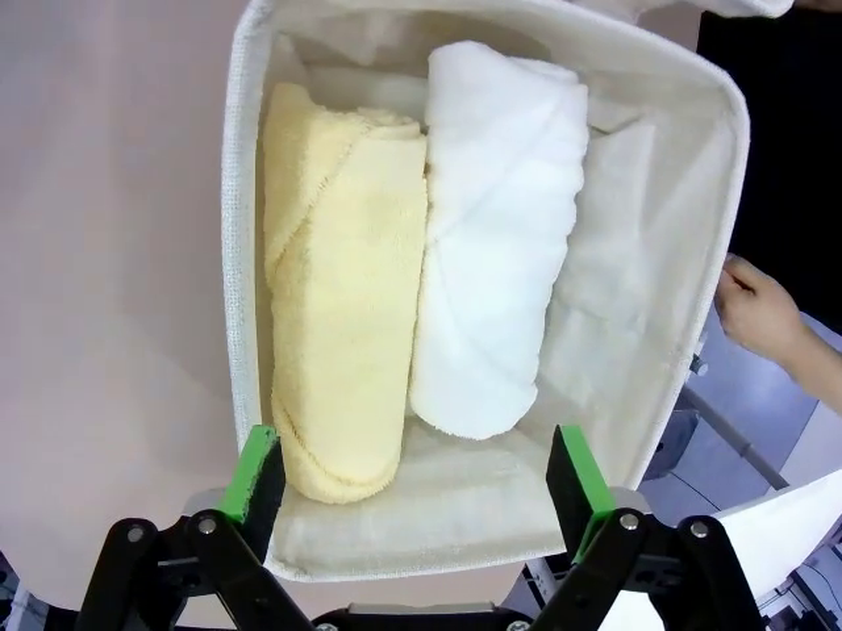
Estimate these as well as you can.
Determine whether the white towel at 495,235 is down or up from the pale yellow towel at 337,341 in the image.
up
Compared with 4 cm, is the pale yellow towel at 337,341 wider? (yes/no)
yes
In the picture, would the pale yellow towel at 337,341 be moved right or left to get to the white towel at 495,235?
right
